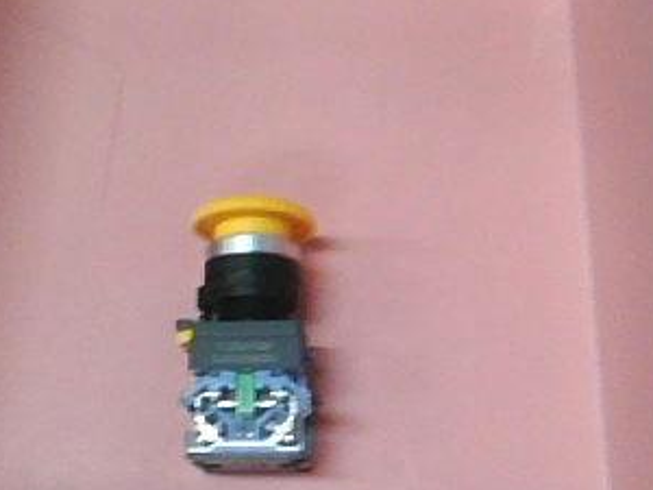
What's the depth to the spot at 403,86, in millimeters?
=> 371 mm.
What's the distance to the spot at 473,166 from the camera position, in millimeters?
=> 357 mm.
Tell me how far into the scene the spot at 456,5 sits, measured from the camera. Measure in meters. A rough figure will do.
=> 0.38 m.
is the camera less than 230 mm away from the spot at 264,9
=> No.
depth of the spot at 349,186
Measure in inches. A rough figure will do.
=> 14 in.
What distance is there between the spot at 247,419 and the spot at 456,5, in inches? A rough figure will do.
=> 7 in.
